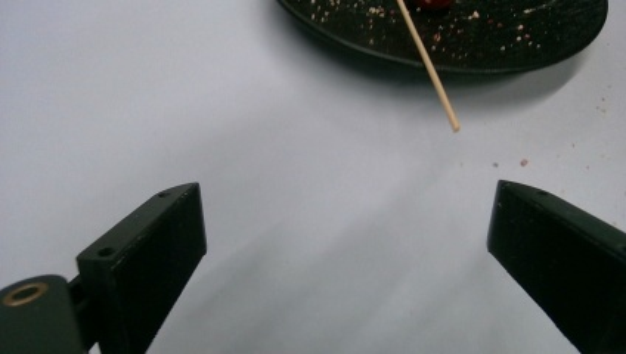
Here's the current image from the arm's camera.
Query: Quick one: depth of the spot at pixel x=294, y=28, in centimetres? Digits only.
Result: 19.9
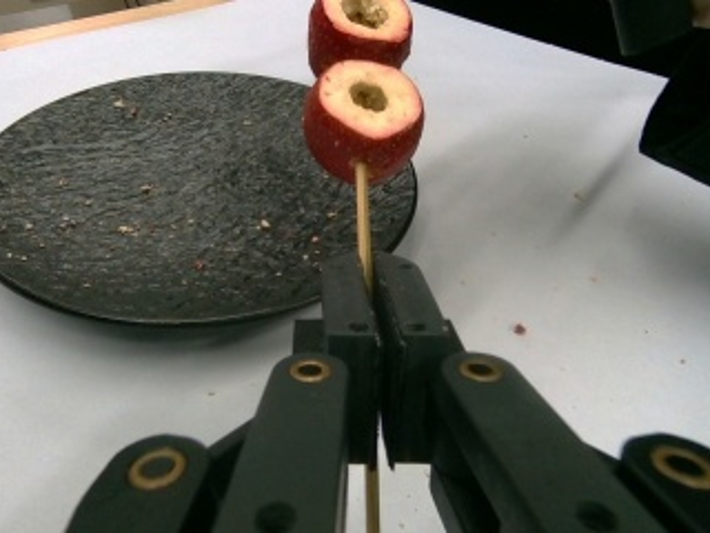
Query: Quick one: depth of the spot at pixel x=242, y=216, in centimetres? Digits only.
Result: 22.5
